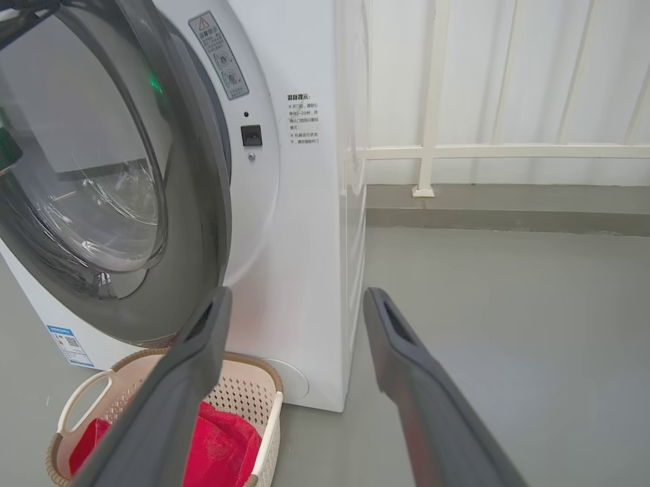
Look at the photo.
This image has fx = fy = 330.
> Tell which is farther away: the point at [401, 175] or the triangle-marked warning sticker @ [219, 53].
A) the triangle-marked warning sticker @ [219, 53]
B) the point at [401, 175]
B)
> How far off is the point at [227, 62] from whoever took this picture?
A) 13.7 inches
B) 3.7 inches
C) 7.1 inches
A)
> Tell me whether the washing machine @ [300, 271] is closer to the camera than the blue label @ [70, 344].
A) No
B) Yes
B)
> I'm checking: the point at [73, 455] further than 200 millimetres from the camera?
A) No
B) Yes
B)
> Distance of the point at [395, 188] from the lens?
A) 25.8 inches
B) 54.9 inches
B)
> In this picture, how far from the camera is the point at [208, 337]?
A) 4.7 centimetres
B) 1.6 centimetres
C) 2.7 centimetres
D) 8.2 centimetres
D)
